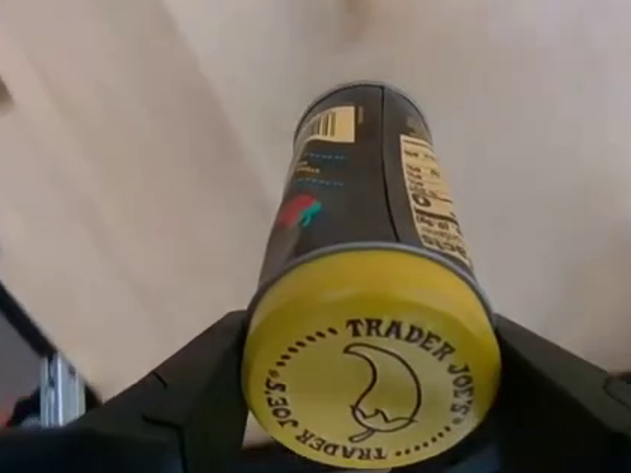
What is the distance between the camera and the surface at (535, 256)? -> 0.220 metres
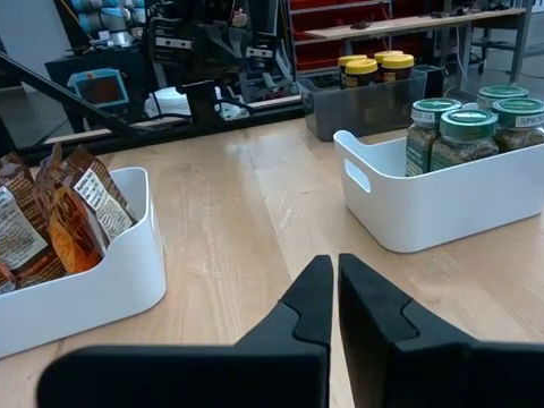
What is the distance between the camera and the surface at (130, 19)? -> 2.424 metres
